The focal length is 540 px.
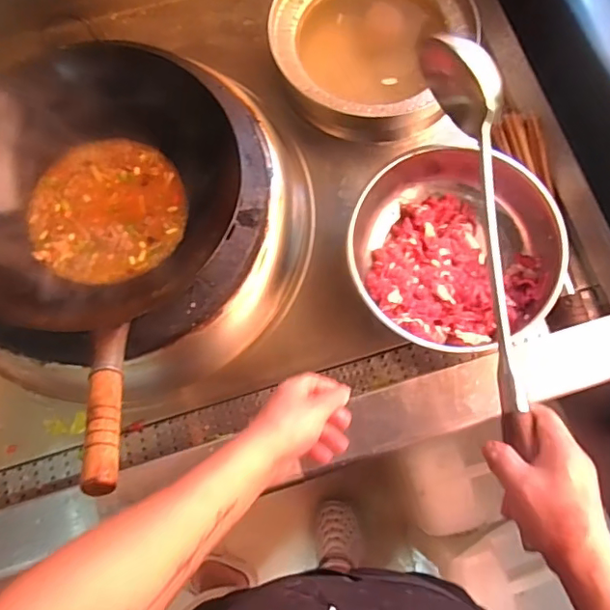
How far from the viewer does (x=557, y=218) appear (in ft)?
2.29

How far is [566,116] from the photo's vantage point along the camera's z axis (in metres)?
0.93

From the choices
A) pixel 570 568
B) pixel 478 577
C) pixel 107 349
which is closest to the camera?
pixel 570 568

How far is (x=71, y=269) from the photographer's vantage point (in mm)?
749

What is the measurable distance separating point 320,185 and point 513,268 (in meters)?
0.31

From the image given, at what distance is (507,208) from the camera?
0.76 m

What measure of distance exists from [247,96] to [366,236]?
10.99 inches

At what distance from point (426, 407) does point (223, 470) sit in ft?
1.02

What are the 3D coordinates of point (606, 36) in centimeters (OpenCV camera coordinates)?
(40.6, -36.2, 71.6)

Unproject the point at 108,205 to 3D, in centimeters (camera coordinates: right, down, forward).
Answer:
(-27.2, -13.9, 76.6)

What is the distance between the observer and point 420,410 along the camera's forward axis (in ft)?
2.24

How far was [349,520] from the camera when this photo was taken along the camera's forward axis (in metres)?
1.31

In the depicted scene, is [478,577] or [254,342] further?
[478,577]

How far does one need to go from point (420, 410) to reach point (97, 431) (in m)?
0.38

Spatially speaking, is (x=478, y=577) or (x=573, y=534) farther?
(x=478, y=577)

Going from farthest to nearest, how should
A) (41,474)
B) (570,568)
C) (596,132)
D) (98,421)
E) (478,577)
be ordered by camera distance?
(478,577)
(596,132)
(41,474)
(98,421)
(570,568)

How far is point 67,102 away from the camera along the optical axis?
733mm

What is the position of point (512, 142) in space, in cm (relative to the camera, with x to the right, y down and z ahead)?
(29.5, -23.2, 76.4)

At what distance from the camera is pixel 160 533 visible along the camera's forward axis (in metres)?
0.41

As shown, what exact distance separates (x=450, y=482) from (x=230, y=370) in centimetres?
47.6

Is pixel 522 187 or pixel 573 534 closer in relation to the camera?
pixel 573 534

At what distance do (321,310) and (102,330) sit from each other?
0.29 meters

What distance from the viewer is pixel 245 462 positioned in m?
0.48
